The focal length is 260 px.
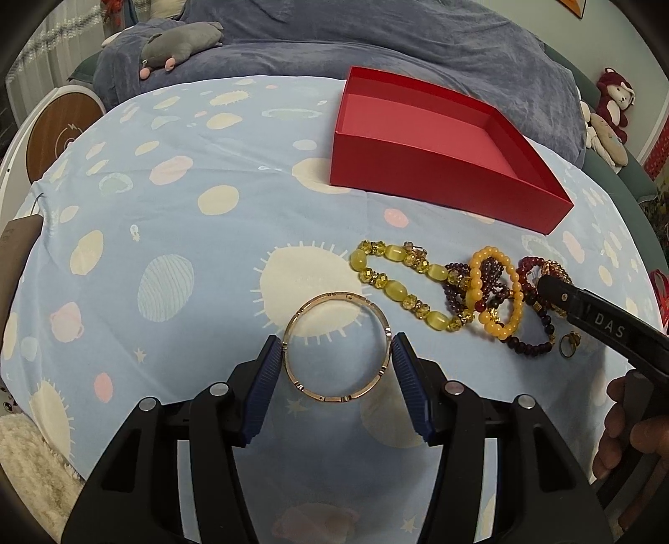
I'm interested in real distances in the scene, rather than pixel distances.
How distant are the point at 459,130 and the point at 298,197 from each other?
28.5 cm

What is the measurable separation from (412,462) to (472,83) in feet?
3.968

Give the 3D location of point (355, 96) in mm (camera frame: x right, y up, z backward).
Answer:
(30, 264, -320)

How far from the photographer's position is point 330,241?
171mm

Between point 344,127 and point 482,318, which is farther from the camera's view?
point 344,127

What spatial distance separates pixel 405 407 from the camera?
11.9 cm

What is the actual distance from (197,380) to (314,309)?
0.078 metres

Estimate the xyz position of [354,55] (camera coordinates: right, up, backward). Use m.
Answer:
(0.070, 0.766, -0.670)

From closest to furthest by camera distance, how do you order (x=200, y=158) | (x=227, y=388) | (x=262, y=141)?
(x=227, y=388)
(x=200, y=158)
(x=262, y=141)

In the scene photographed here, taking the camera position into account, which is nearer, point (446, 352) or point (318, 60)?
point (446, 352)

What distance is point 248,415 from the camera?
6.6 cm

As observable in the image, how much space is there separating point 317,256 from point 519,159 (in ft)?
0.994

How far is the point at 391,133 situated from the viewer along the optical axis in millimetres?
262

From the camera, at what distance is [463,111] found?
31.4cm

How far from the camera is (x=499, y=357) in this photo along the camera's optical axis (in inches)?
5.40

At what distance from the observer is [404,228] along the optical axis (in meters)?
0.183

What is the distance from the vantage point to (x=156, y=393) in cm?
10.6

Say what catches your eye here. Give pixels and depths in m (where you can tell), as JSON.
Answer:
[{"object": "round wooden-topped stand", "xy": [58, 134]}, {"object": "blue patterned cloth", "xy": [167, 209], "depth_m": 0.172}, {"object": "rose-gold bangle", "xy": [336, 347]}, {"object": "grey plush toy", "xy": [180, 42]}]
